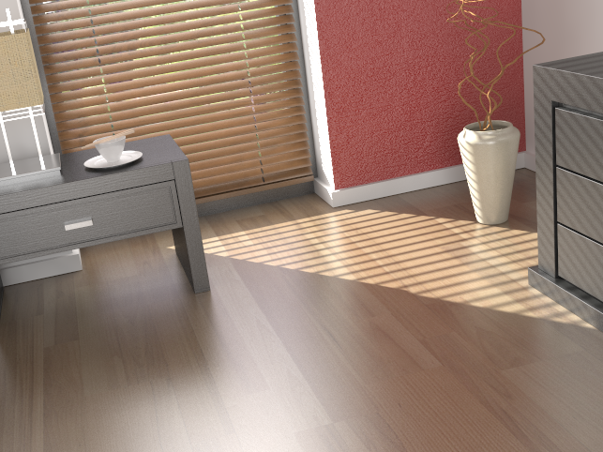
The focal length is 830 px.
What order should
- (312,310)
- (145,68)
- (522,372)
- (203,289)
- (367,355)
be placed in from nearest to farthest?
(522,372) < (367,355) < (312,310) < (203,289) < (145,68)

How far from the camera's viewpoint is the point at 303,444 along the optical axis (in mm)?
1737

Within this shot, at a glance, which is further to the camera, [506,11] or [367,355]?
[506,11]

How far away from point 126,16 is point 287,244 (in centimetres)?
100

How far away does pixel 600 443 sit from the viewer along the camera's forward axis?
5.40 feet

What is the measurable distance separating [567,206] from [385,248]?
72 centimetres

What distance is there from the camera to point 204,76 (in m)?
3.15

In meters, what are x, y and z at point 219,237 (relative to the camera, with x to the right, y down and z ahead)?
(-0.30, 0.04, 3.01)

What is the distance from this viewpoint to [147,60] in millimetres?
3019

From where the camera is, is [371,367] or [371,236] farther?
[371,236]

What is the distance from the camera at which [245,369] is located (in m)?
2.07

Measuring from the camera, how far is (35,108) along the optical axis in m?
2.68

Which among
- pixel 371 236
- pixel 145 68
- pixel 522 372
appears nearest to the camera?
pixel 522 372

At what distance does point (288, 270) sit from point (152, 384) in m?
0.73

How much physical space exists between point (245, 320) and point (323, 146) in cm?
107

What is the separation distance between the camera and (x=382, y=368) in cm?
200

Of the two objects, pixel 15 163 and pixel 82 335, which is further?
pixel 15 163

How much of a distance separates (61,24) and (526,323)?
187 centimetres

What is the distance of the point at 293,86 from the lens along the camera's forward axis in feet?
10.5

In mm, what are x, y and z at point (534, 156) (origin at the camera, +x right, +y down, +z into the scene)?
(893, -270, 3286)

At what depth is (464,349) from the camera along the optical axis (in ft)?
6.71

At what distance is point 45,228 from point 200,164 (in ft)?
3.04

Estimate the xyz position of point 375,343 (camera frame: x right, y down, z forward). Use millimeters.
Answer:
(186, 297, 2121)
